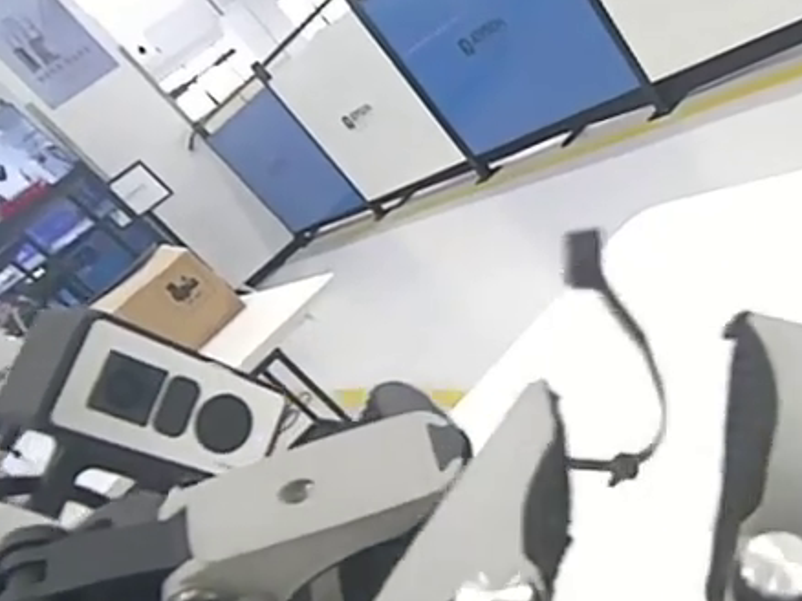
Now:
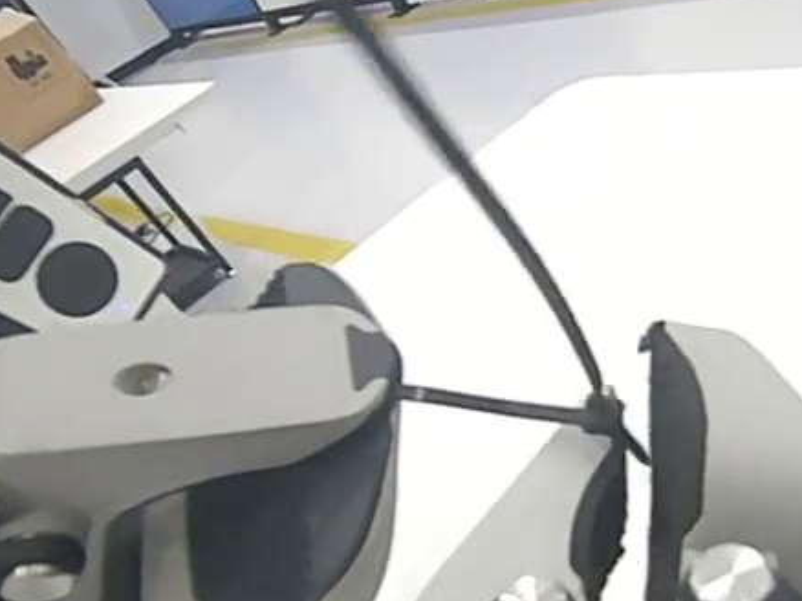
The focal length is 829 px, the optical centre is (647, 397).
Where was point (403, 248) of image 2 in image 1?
[504, 385]
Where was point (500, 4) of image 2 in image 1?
[572, 152]
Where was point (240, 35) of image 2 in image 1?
[351, 226]
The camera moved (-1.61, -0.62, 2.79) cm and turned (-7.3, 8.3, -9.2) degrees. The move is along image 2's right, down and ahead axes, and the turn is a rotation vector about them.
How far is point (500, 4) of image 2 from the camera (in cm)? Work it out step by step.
Match in image 1: (572, 152)
Lens distortion: small
Without the rotation = (572, 152) rotated by (7.3, -8.3, 9.2) degrees = (494, 6)
Disparity in x = 494 − 500 = -6 px, too small to triangulate
Depth ≈ 303.3 cm
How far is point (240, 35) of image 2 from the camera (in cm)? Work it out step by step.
Match in image 1: (351, 226)
Lens distortion: small
Without the rotation = (351, 226) rotated by (7.3, -8.3, 9.2) degrees = (236, 36)
Disparity in x = 236 − 240 = -4 px, too small to triangulate
Depth ≈ 408.5 cm
